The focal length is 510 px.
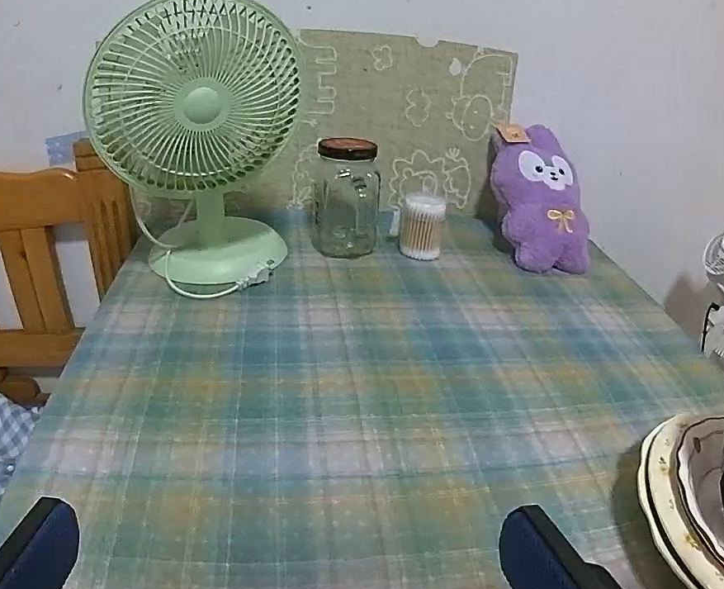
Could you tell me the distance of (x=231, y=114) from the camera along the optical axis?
44.3 cm

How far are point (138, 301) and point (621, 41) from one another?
806 mm

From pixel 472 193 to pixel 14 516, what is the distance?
0.721m

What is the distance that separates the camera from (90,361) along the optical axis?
41.3cm

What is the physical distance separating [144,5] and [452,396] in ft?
1.437

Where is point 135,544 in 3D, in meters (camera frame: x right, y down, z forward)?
(-0.136, 0.152, 0.260)

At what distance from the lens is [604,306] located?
1.957 ft

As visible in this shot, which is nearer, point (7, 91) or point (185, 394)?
point (185, 394)

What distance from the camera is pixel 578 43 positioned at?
670 mm

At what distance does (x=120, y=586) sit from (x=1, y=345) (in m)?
0.716

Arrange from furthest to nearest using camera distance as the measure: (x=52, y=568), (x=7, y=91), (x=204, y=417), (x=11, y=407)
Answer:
(x=11, y=407)
(x=7, y=91)
(x=204, y=417)
(x=52, y=568)

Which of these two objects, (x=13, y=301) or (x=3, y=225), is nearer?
(x=3, y=225)

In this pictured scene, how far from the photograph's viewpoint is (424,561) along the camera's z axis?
0.908 ft

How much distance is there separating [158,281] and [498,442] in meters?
0.407

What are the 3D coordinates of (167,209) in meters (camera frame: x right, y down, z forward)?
(-0.285, -0.132, 0.709)

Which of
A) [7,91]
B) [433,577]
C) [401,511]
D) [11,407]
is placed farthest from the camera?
[11,407]

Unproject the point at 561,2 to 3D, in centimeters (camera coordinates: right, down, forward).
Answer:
(31.5, -44.6, 63.7)

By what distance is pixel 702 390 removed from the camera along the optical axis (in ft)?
1.512

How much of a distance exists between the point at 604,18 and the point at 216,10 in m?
0.601

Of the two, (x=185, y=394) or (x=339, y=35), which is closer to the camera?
(x=185, y=394)

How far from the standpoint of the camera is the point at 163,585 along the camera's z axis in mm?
239

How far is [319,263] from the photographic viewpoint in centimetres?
62.2

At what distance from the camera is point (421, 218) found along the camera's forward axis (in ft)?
2.071
